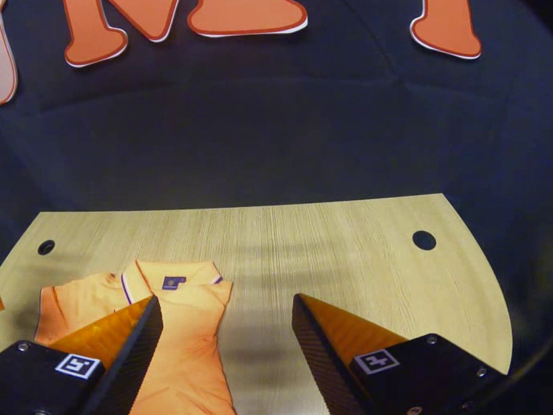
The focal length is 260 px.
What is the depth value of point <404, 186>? ~50.9 cm
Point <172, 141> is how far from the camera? ~39.2 cm
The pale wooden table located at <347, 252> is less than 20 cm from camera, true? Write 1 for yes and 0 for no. 0
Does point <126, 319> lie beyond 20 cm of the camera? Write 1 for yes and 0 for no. 0
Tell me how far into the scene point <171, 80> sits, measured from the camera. ~30.1 cm
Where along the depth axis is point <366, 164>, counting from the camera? ~45.4 cm
